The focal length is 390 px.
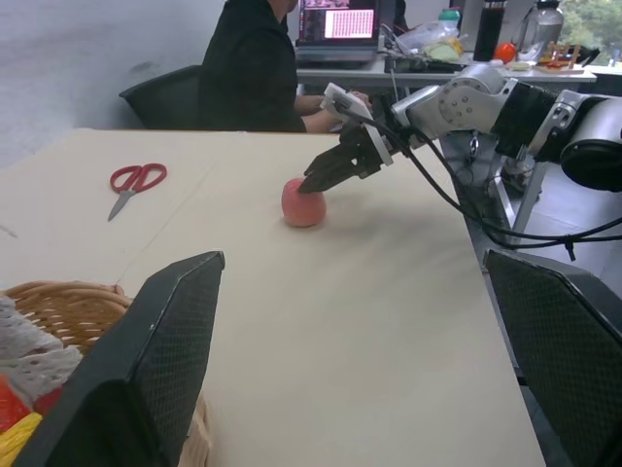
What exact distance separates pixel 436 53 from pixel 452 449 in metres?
1.288

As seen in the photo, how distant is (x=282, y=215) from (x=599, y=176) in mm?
361

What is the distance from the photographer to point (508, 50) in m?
1.179

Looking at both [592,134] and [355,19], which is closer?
[592,134]

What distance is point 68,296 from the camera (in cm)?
27.9

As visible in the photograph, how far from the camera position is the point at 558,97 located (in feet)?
1.235

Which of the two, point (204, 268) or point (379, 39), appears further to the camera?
point (379, 39)

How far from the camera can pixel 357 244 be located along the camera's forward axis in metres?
0.469

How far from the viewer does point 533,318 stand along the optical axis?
8.2 cm

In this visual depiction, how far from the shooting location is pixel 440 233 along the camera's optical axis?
1.555 feet

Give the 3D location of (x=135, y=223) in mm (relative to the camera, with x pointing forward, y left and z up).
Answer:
(547, 247, 20)

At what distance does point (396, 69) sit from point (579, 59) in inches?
21.71

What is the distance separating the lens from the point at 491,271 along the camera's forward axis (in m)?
0.104

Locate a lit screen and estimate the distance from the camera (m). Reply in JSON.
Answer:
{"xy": [336, 22], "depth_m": 1.498}

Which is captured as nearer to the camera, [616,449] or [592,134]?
[616,449]

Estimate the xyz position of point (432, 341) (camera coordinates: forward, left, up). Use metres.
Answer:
(0.349, -0.114, -0.095)

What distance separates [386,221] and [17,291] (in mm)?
393

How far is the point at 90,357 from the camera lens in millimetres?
60
